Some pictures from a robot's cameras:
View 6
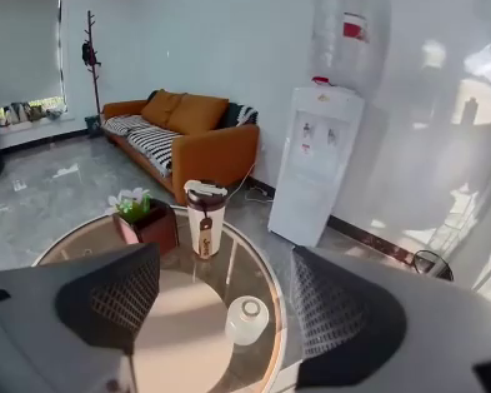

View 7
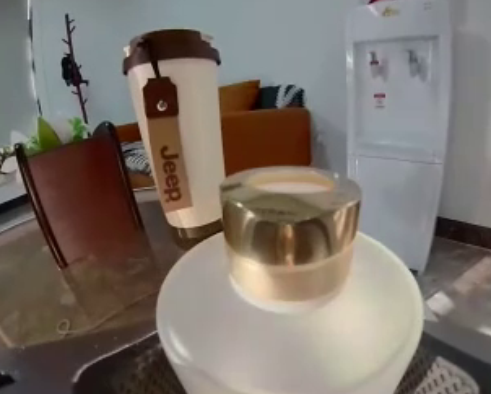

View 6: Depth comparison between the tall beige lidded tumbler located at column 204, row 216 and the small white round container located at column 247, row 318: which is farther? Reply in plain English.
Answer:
The tall beige lidded tumbler, by depth.
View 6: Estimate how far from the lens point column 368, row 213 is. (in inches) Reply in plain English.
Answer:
Roughly 41.9 in from the viewpoint.
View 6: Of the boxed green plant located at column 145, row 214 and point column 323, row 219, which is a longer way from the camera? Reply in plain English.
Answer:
That would be point column 323, row 219.
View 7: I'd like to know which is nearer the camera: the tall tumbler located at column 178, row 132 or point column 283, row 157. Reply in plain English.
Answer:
The tall tumbler located at column 178, row 132 is nearer.
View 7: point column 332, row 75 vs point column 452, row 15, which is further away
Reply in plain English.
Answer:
Point column 332, row 75 is the farther one.
